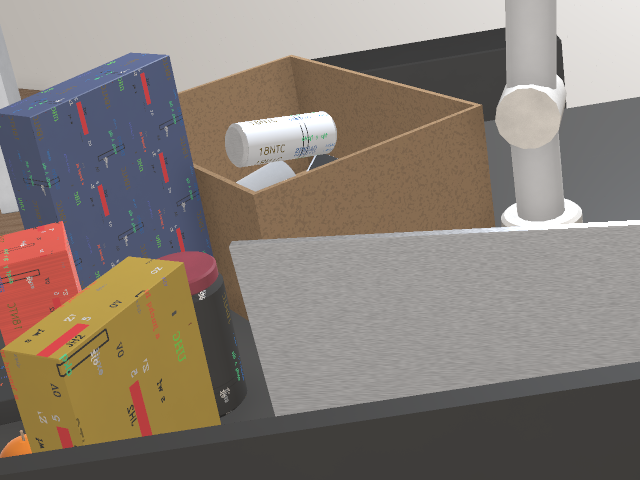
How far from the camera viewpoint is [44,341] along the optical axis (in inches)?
34.23

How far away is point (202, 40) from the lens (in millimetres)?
4648

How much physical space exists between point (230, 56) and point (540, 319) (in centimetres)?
379.6

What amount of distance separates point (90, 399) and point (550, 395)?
1.126ft

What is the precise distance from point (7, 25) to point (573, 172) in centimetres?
430.9

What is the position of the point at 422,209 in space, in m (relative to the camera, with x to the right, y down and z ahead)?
(0.113, -0.034, 1.299)

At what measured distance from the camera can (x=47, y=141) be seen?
43.71 inches

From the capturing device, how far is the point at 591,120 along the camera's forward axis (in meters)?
1.69

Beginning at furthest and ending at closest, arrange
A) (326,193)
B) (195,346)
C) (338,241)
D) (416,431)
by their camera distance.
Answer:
(326,193) > (195,346) > (338,241) > (416,431)

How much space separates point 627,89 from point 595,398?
304.1 centimetres

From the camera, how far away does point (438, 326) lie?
36.83 inches

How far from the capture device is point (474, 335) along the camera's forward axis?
0.93 metres

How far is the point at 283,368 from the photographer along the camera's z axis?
39.09 inches

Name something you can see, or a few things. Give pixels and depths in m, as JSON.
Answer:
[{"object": "can", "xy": [280, 138], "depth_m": 1.412}]

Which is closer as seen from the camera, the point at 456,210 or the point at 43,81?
the point at 456,210

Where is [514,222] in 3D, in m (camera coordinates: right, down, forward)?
(0.220, -0.020, 1.336)

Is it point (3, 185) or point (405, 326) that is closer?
point (405, 326)

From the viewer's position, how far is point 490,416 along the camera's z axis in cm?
74.0
